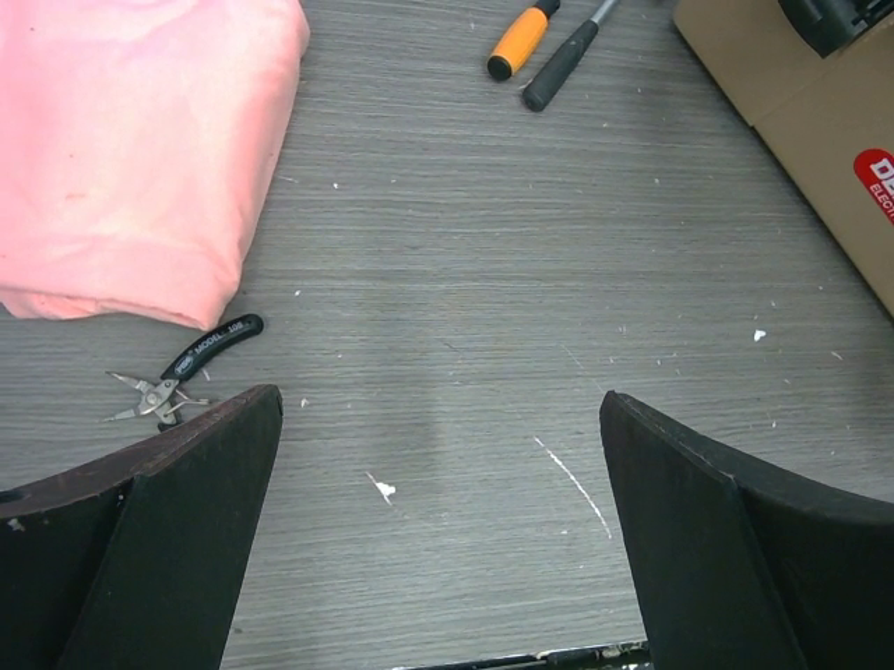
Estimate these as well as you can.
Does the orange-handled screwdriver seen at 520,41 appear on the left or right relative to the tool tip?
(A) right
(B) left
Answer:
A
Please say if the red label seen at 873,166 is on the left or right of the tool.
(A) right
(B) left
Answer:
A
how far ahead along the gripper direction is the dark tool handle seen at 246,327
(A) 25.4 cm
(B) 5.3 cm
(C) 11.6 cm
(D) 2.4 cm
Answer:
C
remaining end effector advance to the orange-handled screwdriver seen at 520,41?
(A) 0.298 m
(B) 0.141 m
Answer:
A
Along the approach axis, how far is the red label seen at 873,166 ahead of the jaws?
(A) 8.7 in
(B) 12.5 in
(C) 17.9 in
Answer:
A
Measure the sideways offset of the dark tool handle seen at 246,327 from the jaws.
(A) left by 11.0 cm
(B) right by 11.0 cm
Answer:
A
